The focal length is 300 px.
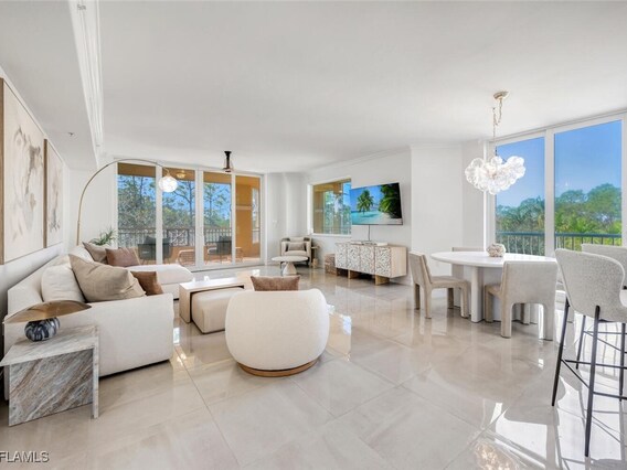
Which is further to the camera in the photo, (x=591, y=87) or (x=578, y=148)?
(x=578, y=148)

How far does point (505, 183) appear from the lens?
3.40 m

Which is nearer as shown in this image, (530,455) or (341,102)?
(530,455)

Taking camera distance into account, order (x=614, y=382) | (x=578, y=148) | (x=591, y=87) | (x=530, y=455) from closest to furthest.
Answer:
(x=530, y=455) < (x=614, y=382) < (x=591, y=87) < (x=578, y=148)

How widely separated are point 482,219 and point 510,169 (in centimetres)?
190

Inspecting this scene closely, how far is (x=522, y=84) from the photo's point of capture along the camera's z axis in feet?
9.66

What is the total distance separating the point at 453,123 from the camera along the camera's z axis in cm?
415

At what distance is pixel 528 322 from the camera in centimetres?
335

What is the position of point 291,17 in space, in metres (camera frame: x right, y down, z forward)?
(-0.14, -1.51, 2.05)

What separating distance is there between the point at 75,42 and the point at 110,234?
4942 millimetres

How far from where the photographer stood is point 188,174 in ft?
23.6

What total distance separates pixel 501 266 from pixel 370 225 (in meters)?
3.52

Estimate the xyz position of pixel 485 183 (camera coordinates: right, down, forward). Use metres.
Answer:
(2.08, -0.62, 3.48)

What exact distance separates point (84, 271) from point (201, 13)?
2129mm

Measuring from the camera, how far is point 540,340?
2.90 metres

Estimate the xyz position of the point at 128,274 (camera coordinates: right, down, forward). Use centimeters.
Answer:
(-147, 31, 242)

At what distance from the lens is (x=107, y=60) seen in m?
2.62

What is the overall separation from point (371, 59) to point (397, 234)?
378 cm

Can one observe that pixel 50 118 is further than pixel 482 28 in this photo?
Yes

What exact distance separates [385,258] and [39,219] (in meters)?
4.79

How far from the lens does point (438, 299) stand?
4.49 meters

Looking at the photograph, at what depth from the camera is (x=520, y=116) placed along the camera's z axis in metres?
3.85

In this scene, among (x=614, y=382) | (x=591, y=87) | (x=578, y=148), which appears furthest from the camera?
(x=578, y=148)
